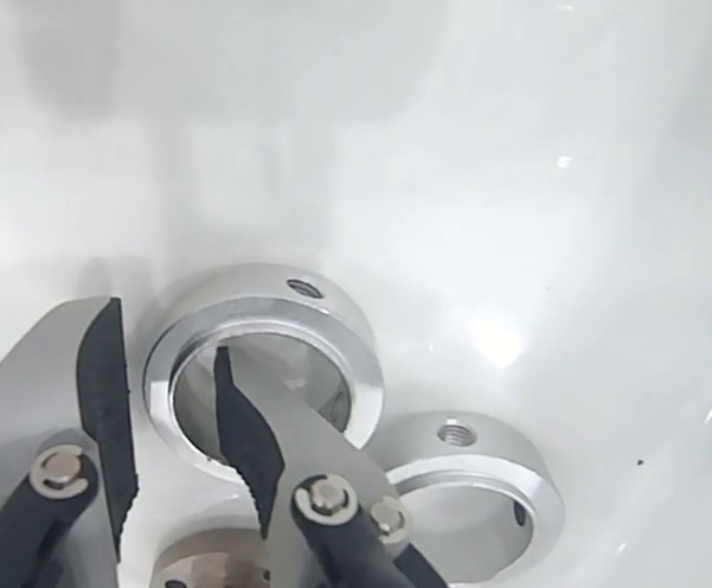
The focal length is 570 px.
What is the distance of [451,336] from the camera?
12.9 cm

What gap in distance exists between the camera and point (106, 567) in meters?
0.08

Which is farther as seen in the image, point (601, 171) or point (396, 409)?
point (396, 409)

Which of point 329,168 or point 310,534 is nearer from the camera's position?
point 310,534

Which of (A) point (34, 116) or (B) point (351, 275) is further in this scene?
(B) point (351, 275)

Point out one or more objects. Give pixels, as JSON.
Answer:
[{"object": "silver ring collar", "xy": [267, 311]}]

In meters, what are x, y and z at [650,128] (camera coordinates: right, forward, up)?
(0.048, 0.114, 0.027)

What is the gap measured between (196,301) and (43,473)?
0.05 meters

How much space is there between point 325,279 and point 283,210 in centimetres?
1.7

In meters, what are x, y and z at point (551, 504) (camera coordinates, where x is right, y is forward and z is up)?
(0.043, 0.139, -0.047)

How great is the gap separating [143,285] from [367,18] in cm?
6.3

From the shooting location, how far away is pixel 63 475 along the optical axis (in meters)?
0.07

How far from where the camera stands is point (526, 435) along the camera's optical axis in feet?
0.47

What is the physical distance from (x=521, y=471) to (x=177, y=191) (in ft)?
0.31

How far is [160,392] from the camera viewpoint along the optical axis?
0.11 metres

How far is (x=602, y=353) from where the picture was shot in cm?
13.5

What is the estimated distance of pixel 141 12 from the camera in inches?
3.63

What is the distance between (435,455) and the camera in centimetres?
13.0
